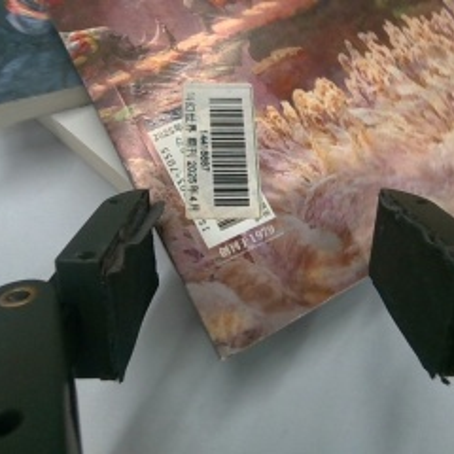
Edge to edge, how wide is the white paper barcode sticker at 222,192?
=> 1.8 cm
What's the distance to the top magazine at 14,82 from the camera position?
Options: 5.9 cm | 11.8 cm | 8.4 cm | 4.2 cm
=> 11.8 cm
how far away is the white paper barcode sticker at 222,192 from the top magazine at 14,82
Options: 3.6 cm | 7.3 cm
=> 7.3 cm
